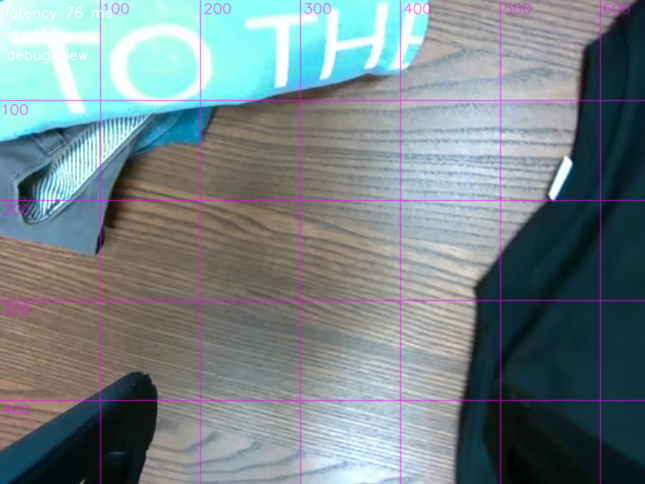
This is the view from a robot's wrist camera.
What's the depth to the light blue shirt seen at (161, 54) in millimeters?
173

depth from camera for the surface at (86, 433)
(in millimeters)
69

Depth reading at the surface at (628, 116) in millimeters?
263

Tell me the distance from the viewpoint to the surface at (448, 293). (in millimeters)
284

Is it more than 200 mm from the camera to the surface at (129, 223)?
Yes

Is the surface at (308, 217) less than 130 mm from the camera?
No

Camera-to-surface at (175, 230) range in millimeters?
287

